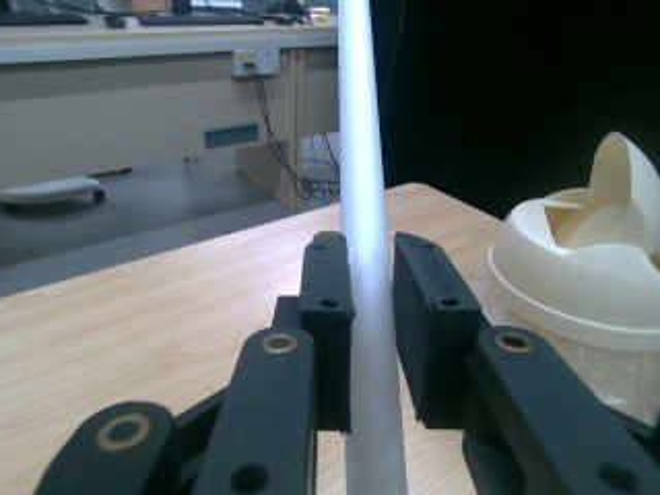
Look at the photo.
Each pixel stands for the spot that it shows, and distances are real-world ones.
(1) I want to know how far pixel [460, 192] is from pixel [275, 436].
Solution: ~139 cm.
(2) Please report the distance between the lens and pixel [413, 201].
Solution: ~71 cm.
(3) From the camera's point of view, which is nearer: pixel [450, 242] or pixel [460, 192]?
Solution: Pixel [450, 242].
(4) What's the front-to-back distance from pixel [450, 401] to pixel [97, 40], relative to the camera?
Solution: ~116 cm.
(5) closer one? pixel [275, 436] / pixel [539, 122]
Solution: Pixel [275, 436].
